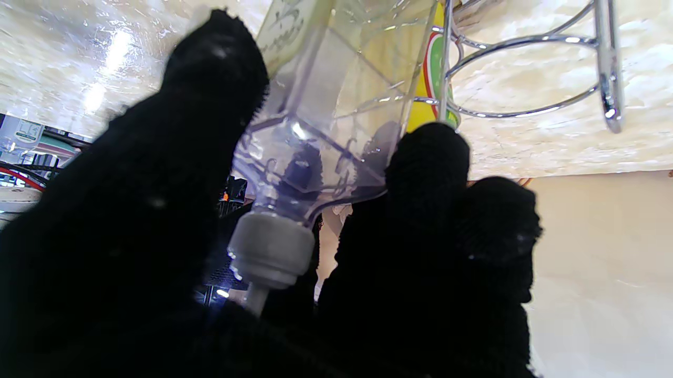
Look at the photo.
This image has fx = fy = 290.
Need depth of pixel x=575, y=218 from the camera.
403 mm.
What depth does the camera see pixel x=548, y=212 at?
428 mm.
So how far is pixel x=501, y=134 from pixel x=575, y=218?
206 mm.
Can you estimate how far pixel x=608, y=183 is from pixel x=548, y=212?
80 mm.
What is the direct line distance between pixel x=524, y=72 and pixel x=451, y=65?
54 mm.
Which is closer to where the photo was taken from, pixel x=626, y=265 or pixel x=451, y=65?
Pixel x=451, y=65.
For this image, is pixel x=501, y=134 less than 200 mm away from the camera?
Nope.
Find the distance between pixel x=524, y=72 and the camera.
212 mm.
